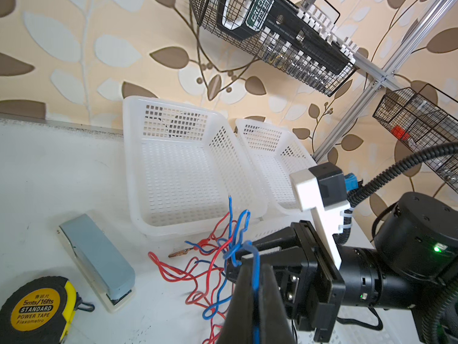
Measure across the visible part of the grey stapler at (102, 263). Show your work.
Physical size ~ 14.7 cm
Edge pixels: (72, 219), (128, 301)
Size in the image = sqrt((128 - 72)**2 + (301 - 219)**2) = 99 px
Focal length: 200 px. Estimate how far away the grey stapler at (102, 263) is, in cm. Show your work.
Depth = focal length * physical size / size in the image = 200 * 14.7 / 99 = 29.7 cm
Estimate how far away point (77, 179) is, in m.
0.40
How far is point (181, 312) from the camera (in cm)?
33.8
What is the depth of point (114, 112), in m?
0.52
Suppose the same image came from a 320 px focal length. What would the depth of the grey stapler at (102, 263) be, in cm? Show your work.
Depth = focal length * physical size / size in the image = 320 * 14.7 / 99 = 47.5 cm
